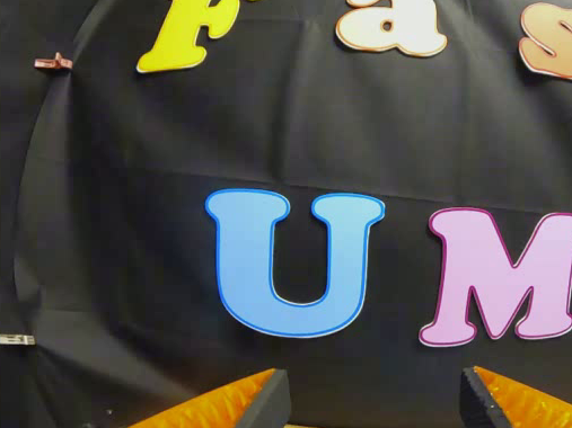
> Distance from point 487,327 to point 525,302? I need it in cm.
9.9 centimetres
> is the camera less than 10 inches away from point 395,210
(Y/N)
N
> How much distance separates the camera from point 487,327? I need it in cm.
61.3 centimetres
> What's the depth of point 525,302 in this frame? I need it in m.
0.603 metres
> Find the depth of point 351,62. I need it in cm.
68.3 centimetres
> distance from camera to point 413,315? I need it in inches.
25.3 inches
